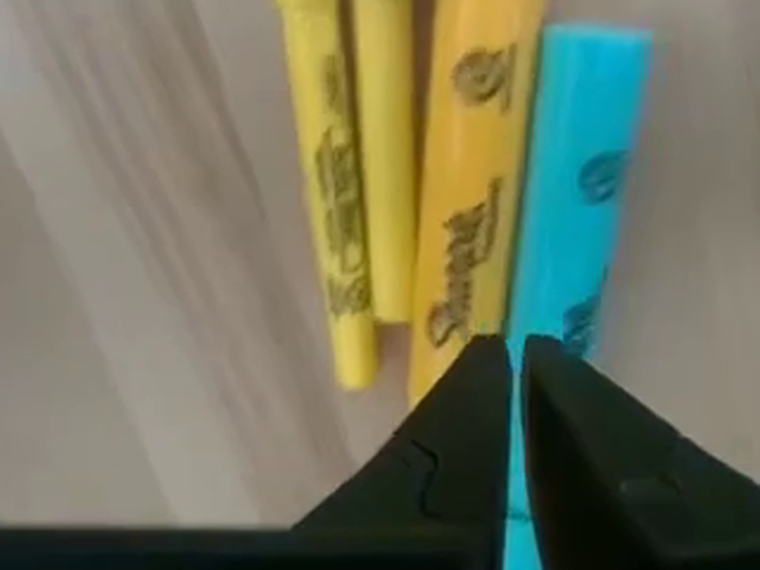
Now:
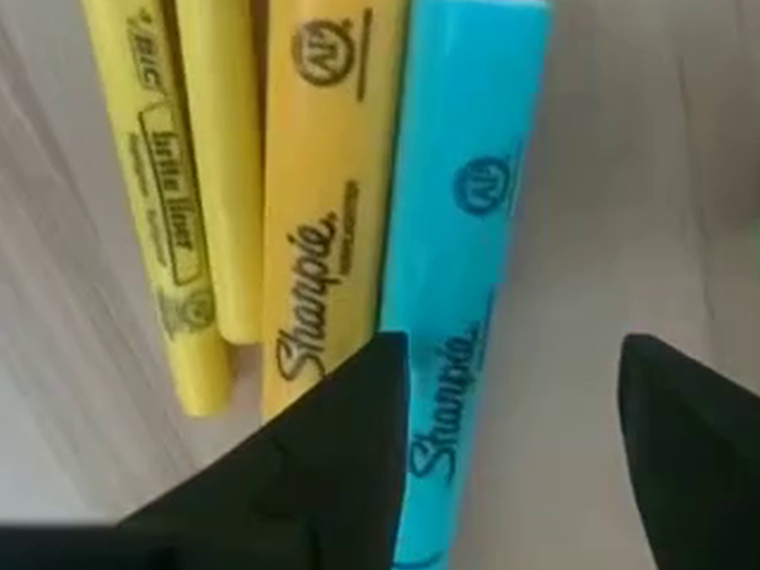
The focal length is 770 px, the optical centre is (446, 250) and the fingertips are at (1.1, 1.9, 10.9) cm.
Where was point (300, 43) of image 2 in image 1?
[460, 70]
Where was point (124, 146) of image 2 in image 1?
[311, 160]
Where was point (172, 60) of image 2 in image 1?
[349, 90]
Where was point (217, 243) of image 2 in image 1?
[377, 238]
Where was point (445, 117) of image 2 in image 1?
[568, 126]
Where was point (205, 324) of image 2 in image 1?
[363, 307]
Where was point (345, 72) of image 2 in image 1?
[493, 92]
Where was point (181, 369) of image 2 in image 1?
[342, 347]
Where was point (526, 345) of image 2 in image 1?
[628, 319]
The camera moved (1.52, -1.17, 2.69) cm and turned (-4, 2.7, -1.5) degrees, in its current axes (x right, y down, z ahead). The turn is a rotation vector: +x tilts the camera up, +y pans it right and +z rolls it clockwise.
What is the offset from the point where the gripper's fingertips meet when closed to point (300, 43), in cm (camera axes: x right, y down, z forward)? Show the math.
Same point in image 1: (460, 70)
Lens distortion: small
Corrected for the turn = (460, 70) rotated by (4, -2.7, 1.5) degrees = (429, 12)
Parallax in x = 429 - 300 = 129 px
Pixels from centre = 429 - 446 = -17 px
Depth = (focal length * move right - pixels from centre * move ahead) / parallax = (770 * 1.52 - (-17) * 2.69) / 129 = (1170.4 - (-45.73)) / 129 = 1216.13 / 129 = 9.4 cm
Right of the camera = (x - centre x) * depth / focal length = (300 - 446) * 9.4 / 770 = -1.8 cm
Down from the camera = (y - centre y) * depth / focal length = (43 - 250) * 9.4 / 770 = -2.5 cm
Offset = (right, down, depth) - fingertips = (-1.8, -2.5, 9.4) - (1.1, 1.9, 10.9) = (-2.9, -4.4, -1.5) cm
Between the fingers? no
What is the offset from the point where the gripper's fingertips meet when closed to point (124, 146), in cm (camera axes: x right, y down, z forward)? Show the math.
Same point in image 1: (311, 160)
Lens distortion: small
Corrected for the turn = (311, 160) rotated by (4, -2.7, 1.5) degrees = (275, 100)
Parallax in x = 275 - 124 = 151 px
Pixels from centre = 275 - 446 = -171 px
Depth = (focal length * move right - pixels from centre * move ahead) / parallax = (770 * 1.52 - (-171) * 2.69) / 151 = (1170.4 - (-459.99)) / 151 = 1630.39 / 151 = 10.8 cm
Right of the camera = (x - centre x) * depth / focal length = (124 - 446) * 10.8 / 770 = -4.5 cm
Down from the camera = (y - centre y) * depth / focal length = (146 - 250) * 10.8 / 770 = -1.5 cm
Offset = (right, down, depth) - fingertips = (-4.5, -1.5, 10.8) - (1.1, 1.9, 10.9) = (-5.6, -3.4, -0.1) cm
Between the fingers? no
